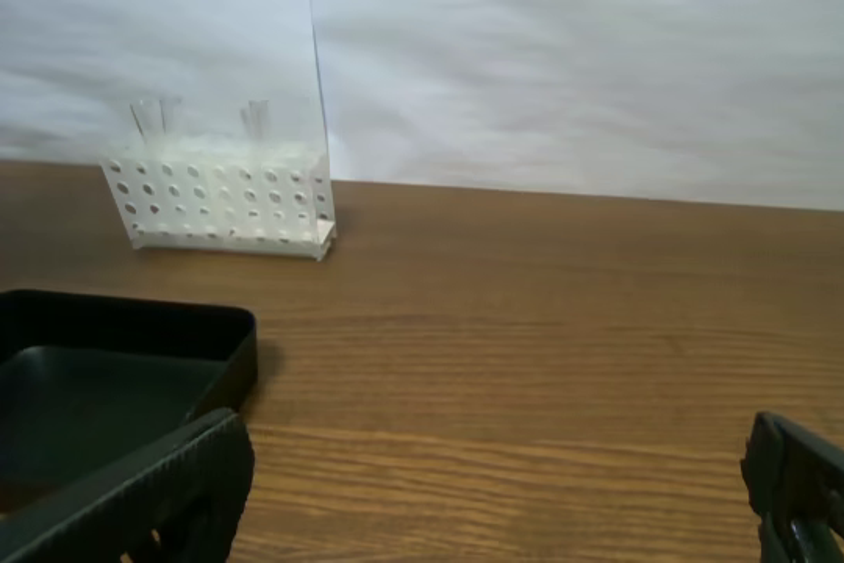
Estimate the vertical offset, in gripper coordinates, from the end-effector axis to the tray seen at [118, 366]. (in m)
0.132 m down
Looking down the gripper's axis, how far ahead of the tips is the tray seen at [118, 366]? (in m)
about 0.193 m
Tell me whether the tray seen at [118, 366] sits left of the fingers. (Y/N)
Y
